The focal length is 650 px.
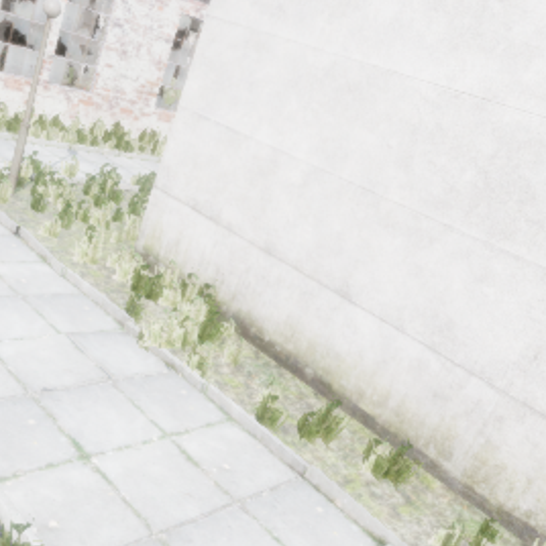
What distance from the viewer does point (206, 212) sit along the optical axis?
32.1 feet

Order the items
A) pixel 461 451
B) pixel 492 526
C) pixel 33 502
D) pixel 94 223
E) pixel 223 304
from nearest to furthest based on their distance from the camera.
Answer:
pixel 33 502 < pixel 492 526 < pixel 461 451 < pixel 223 304 < pixel 94 223

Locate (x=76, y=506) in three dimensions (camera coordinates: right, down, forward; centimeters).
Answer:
(-157, 186, 493)

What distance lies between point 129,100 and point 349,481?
1735 centimetres

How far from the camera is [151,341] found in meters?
7.74

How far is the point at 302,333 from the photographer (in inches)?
346

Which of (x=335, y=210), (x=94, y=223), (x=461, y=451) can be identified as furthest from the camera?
(x=94, y=223)

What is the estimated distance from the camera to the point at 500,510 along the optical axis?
7.32m

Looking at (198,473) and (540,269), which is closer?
(198,473)

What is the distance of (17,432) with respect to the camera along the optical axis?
545cm

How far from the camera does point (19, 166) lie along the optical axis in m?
11.5

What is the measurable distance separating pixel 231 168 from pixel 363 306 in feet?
9.37

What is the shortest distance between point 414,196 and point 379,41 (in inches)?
75.2

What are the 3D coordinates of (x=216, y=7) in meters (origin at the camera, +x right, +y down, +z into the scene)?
(-0.88, -3.85, 9.63)

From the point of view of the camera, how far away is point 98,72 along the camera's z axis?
20.0m

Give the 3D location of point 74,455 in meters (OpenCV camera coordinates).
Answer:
(-1.77, 1.61, 5.49)

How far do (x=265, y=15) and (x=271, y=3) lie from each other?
0.17 meters

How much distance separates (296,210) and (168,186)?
250 cm

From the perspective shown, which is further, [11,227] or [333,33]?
[11,227]

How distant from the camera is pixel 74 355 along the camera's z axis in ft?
22.9

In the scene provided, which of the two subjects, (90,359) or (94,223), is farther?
(94,223)

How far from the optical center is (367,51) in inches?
324

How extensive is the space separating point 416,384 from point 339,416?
1.04 metres
